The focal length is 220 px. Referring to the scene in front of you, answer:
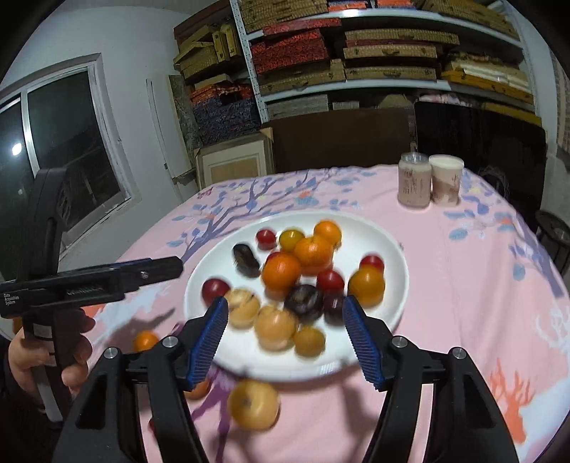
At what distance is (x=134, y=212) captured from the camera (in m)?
1.165

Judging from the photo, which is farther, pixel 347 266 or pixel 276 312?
pixel 347 266

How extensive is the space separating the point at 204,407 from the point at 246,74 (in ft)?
7.003

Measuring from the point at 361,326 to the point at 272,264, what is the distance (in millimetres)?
155

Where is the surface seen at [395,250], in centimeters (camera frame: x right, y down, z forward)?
(12.5, 0.9, 23.2)

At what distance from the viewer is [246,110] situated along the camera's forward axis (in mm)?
1299

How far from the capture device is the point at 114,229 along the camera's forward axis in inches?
40.84

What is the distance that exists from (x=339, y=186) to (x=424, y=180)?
0.202 metres

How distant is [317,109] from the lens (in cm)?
113.4

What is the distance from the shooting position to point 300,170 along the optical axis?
4.289 feet

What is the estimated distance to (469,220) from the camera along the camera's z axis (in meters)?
0.275

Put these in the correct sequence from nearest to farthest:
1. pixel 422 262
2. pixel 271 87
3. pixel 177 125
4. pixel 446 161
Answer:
1. pixel 422 262
2. pixel 446 161
3. pixel 271 87
4. pixel 177 125

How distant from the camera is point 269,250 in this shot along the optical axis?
318 mm

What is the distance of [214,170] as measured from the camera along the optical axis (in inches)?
57.28

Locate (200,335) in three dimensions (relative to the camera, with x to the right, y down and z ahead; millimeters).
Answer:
(-36, 38, 81)

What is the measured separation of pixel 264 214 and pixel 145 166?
125.5 centimetres

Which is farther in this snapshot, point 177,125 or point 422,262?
point 177,125

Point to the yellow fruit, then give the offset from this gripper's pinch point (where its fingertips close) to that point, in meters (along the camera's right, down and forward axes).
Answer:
(253, 404), offset (-0.026, 0.084, 0.000)
